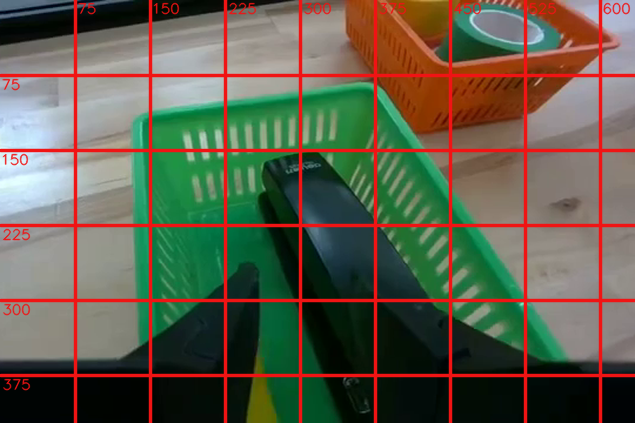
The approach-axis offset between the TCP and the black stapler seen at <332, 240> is 1.4 inches.
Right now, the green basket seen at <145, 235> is 2.4 inches from the gripper tips.
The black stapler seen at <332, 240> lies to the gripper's right.
